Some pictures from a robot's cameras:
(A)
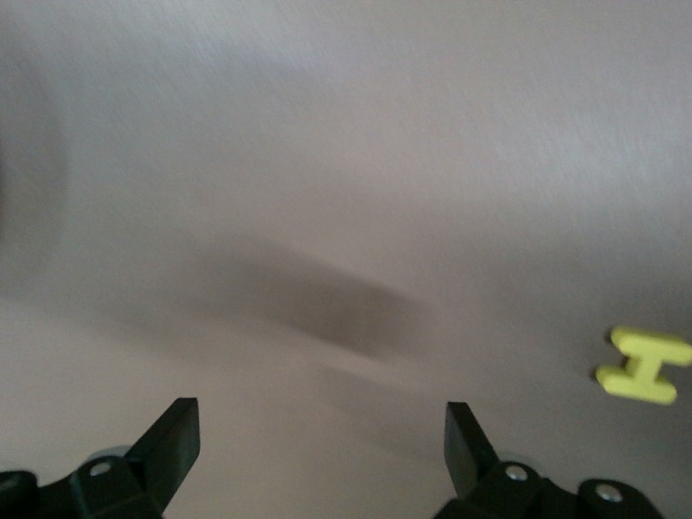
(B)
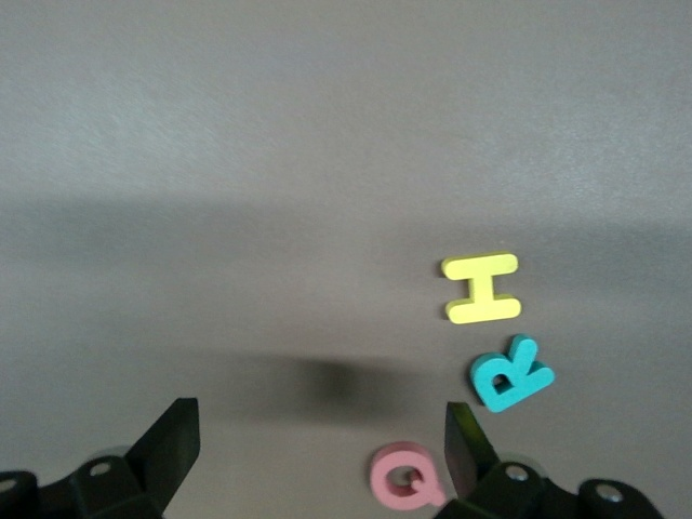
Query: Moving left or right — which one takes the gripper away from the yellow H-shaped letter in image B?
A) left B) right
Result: A)
